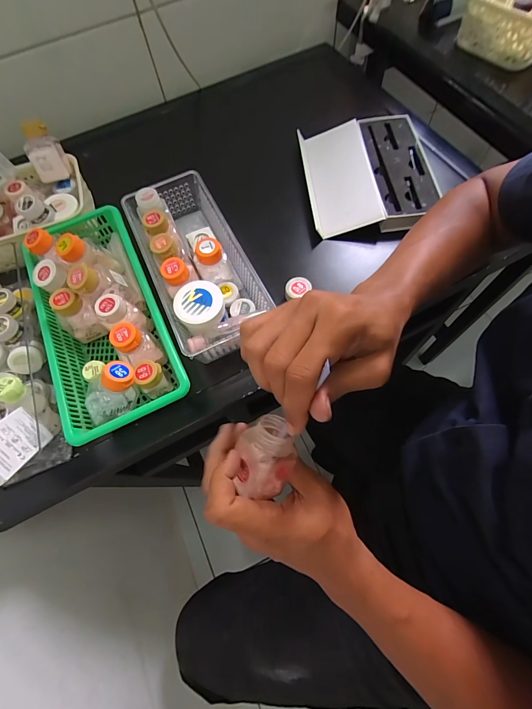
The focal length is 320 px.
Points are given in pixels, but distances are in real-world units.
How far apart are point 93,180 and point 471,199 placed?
2.138 ft

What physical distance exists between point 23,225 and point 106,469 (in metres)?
0.347

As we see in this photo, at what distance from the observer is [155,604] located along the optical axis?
66.5 centimetres

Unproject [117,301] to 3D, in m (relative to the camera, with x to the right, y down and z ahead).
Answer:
(-0.165, -0.059, 0.354)

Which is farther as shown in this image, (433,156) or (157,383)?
(433,156)

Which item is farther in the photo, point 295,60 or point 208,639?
point 295,60

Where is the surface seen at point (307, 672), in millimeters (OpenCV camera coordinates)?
(51, 394, 393)

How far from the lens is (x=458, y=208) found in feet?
1.104

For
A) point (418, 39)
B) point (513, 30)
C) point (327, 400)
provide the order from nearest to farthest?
point (327, 400) → point (513, 30) → point (418, 39)

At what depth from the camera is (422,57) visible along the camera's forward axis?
50.5 centimetres

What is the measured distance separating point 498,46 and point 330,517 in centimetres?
65.9

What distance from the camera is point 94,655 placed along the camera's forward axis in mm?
452

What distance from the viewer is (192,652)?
17.69 inches

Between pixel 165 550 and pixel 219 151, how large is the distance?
0.918 metres

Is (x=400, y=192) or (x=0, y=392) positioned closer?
(x=0, y=392)

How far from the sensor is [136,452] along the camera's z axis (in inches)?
15.43

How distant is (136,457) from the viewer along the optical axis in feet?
1.280

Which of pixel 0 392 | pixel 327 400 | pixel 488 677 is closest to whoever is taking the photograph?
pixel 327 400

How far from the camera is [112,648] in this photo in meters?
0.496

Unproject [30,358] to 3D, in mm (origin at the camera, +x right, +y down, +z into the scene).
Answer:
(-271, 4, 367)

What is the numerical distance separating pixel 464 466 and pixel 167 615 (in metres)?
0.701

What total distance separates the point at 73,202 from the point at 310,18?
68.4 centimetres

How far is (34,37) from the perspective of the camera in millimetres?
699
